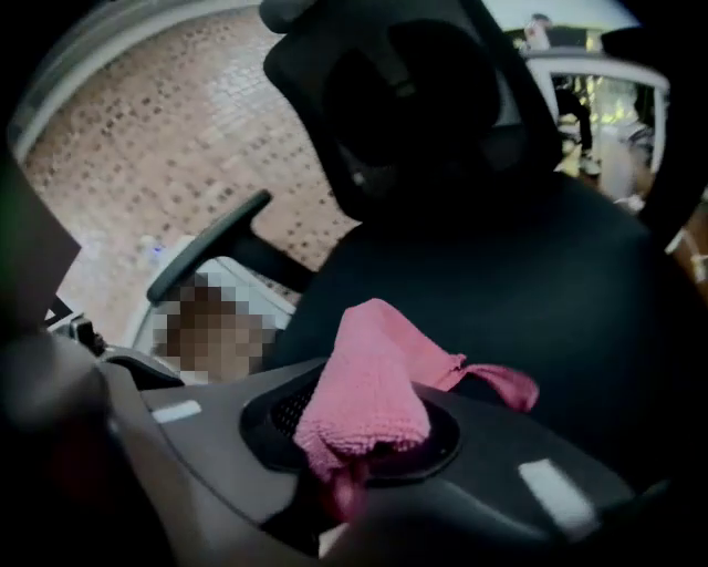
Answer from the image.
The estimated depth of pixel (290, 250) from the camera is 105.0 centimetres.
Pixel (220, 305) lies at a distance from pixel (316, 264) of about 68.3 centimetres.
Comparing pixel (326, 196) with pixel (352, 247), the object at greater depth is pixel (326, 196).
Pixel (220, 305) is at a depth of 82.5 centimetres.
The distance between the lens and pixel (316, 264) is 118.9 centimetres.
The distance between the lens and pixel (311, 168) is 102.0 centimetres.
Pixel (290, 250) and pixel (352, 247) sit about 86.2 centimetres from each other.
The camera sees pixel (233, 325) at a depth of 89.1 centimetres.
